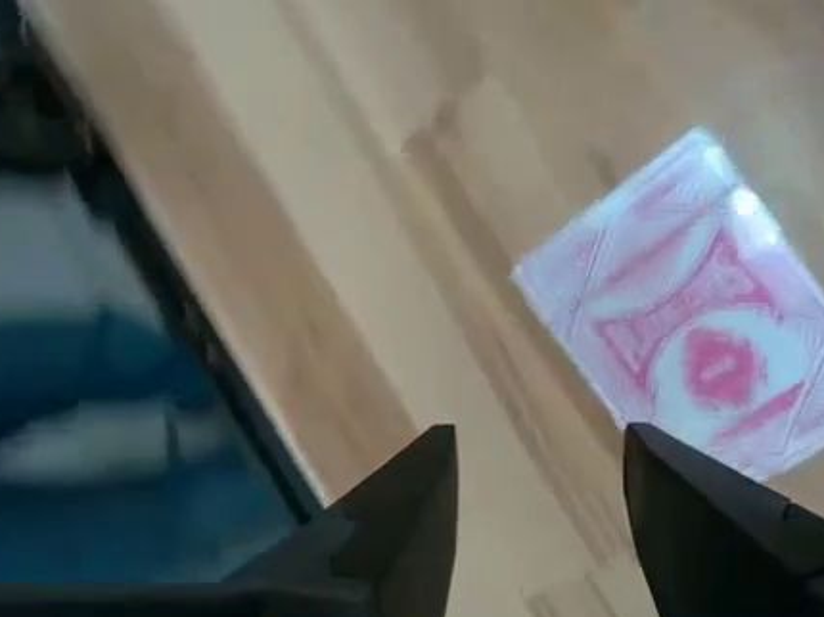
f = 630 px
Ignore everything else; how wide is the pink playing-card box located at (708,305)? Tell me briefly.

Something like 6.5 cm.

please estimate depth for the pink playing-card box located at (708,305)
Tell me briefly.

Maybe 17.1 cm.

